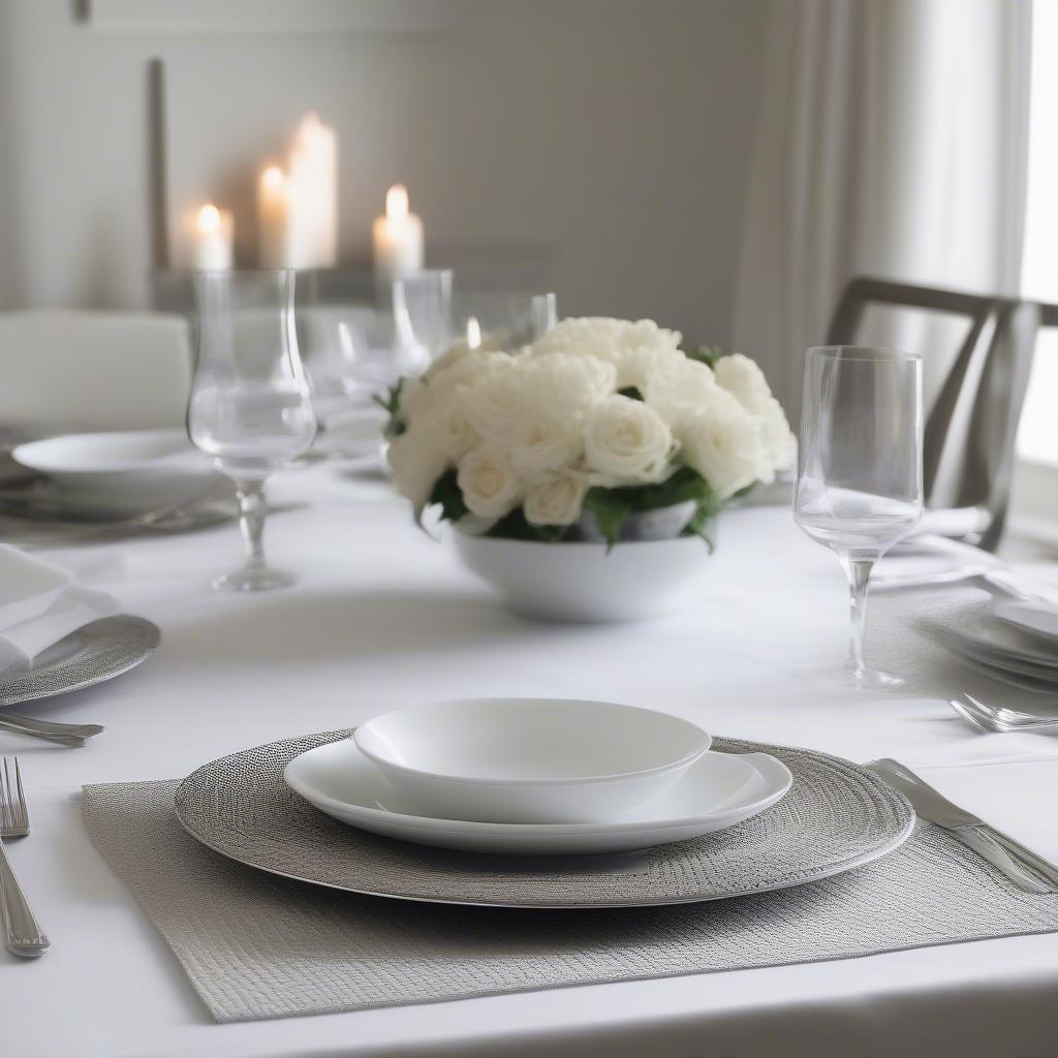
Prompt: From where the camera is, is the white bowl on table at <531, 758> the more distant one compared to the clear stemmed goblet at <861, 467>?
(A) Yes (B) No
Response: B

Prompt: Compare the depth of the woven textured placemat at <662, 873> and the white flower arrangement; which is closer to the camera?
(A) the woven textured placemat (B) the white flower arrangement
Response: A

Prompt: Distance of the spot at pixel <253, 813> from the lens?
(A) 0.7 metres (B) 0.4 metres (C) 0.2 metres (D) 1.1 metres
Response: D

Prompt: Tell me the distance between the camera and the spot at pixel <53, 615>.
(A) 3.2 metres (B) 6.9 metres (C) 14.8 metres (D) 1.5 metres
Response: D

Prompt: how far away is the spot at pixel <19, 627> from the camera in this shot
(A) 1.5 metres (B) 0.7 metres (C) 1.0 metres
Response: A

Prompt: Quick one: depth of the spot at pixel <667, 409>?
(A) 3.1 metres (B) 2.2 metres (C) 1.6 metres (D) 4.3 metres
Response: C

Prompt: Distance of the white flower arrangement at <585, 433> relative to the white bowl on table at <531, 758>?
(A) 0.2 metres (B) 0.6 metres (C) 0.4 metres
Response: C

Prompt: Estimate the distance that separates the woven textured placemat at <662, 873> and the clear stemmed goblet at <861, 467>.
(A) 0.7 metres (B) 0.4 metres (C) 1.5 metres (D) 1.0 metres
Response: B

